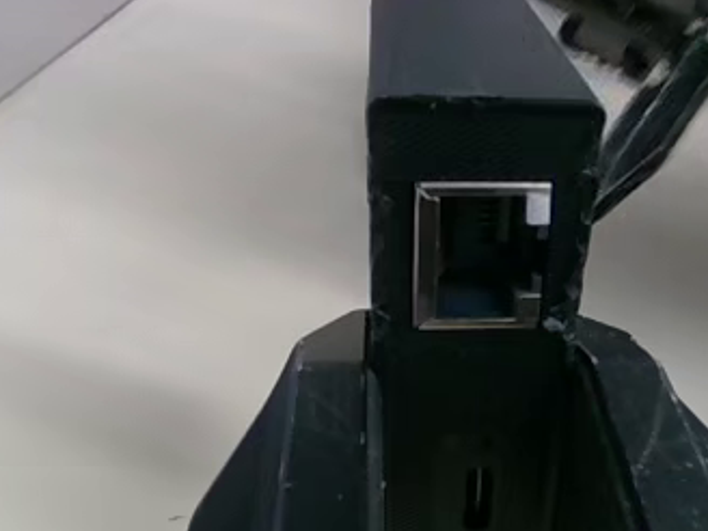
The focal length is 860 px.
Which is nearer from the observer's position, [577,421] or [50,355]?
[577,421]

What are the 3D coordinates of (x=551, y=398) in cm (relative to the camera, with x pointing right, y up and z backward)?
(1.9, -1.3, -8.1)

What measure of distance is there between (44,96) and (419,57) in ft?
0.85

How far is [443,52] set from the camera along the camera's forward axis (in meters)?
0.09

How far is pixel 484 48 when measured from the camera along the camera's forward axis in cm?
8.7

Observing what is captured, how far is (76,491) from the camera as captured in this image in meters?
0.19

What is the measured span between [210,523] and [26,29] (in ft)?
1.07

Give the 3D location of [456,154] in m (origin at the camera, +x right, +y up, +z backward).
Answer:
(0.009, 0.010, -0.076)

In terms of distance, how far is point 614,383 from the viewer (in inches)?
3.00

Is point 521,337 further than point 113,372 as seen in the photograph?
No

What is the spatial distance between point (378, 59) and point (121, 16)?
31.5 cm

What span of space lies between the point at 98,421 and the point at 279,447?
14.9 cm

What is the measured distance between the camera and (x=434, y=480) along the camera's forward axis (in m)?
0.08

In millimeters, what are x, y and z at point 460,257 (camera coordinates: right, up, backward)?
(10, 1, -79)

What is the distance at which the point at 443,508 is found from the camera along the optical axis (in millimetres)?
84

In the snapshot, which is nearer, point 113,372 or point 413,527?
point 413,527

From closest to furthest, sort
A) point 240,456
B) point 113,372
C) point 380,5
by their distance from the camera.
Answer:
point 240,456, point 380,5, point 113,372

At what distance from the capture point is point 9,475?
191mm

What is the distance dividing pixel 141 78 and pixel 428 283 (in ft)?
0.91

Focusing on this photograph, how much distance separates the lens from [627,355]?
80 mm

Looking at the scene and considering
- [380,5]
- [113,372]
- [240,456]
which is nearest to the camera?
[240,456]

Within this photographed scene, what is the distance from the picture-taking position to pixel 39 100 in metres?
0.31
